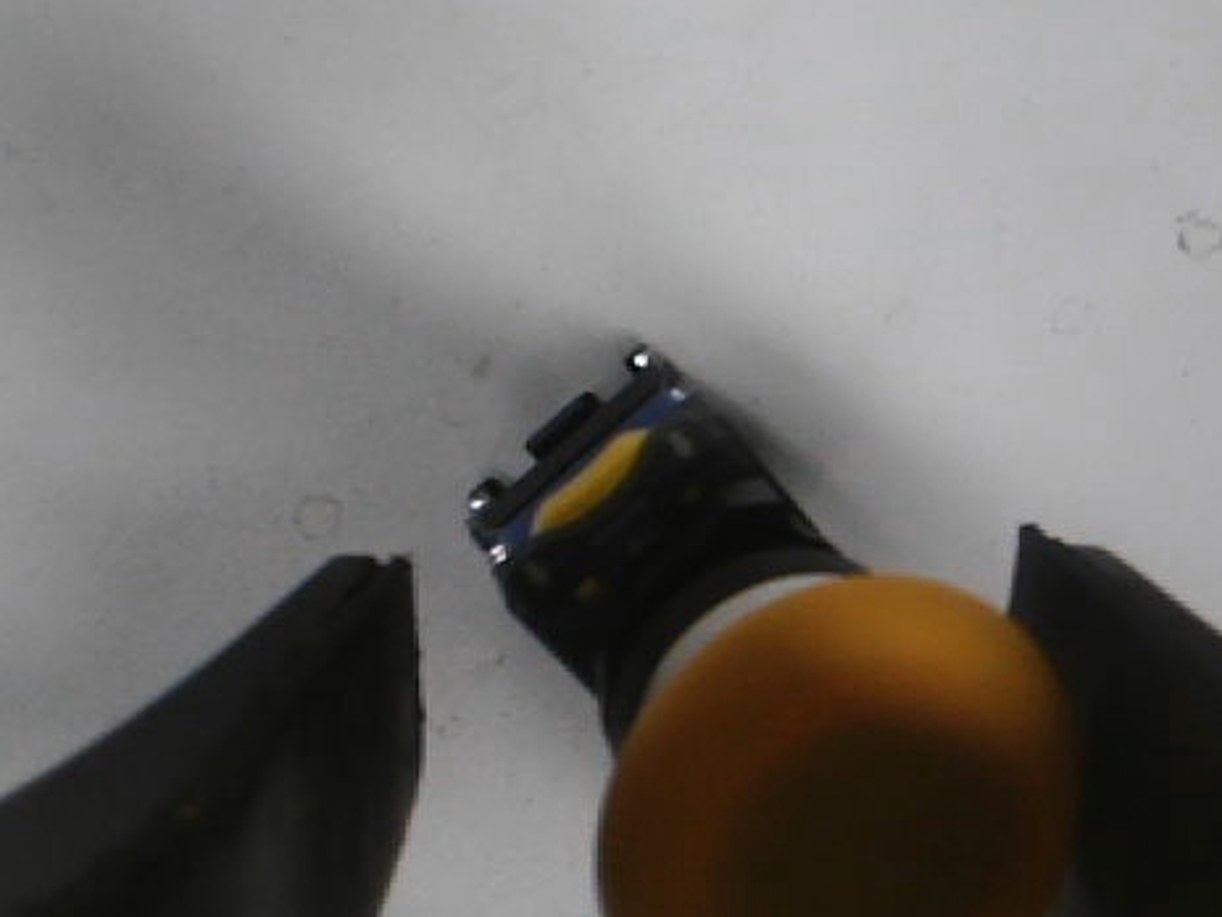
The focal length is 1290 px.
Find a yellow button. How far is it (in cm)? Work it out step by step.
Location: (838, 818)
Opposite edges: (604, 802), (1073, 802)
Size in the image = 1073 - 604 = 469 px
Real size: about 3.7 cm
Distance from the camera = focal length * real size / size in the image = 1290 * 3.7 / 469 = 10.2 cm
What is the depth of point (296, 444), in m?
0.154
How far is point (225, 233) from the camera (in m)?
0.147
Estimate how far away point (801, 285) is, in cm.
17.1
